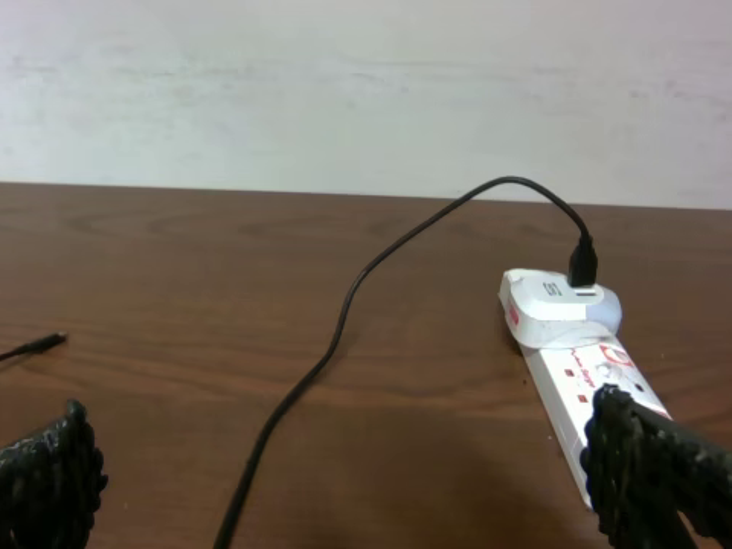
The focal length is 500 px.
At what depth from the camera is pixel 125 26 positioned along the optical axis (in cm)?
51.9

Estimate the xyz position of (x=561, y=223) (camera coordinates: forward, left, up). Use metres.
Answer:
(0.578, -0.221, 0.058)

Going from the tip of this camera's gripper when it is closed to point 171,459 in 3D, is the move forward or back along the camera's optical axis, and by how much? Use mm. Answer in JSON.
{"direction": "forward", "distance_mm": 186}

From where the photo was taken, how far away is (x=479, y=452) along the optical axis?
0.300m

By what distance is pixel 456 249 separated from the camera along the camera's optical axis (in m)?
0.514

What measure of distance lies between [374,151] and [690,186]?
383 mm

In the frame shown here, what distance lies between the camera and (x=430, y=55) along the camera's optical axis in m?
0.541

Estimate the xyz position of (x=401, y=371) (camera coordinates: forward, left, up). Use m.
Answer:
(0.356, -0.025, -0.069)

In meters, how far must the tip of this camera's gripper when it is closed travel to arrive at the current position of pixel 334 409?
0.234

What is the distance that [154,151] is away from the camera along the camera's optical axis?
0.591m

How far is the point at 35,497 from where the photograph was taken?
0.072 meters

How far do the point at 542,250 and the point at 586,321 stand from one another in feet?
0.644

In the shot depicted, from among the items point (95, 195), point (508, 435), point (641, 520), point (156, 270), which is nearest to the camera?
point (641, 520)

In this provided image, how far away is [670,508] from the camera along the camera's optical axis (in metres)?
0.084

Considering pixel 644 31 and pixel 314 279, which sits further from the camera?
pixel 644 31

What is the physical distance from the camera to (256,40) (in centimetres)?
52.9

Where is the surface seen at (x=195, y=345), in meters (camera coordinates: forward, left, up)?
(0.367, 0.129, -0.054)

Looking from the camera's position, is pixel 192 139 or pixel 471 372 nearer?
pixel 471 372

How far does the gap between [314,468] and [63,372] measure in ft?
0.641

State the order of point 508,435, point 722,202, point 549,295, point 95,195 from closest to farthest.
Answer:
point 508,435
point 549,295
point 95,195
point 722,202

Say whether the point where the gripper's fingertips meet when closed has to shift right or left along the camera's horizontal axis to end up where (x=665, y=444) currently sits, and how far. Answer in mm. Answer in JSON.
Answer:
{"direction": "right", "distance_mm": 52}

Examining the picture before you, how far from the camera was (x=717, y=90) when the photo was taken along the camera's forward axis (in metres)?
0.562

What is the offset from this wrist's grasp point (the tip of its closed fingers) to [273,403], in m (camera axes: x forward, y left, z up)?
(0.228, 0.054, -0.050)

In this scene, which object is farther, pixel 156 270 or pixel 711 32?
pixel 711 32

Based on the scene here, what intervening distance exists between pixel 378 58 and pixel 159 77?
0.250 metres

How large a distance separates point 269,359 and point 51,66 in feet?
1.492

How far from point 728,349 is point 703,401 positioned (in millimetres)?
77
